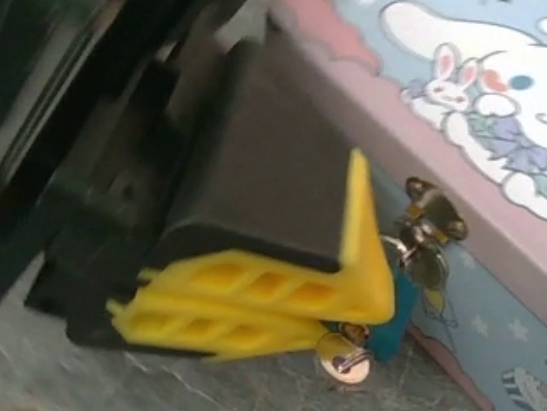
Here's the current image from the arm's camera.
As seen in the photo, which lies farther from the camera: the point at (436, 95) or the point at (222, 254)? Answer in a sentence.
The point at (436, 95) sits farther back.

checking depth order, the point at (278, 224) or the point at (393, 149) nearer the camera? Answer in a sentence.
The point at (278, 224) is closest.

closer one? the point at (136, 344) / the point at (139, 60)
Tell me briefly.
Looks like the point at (139, 60).

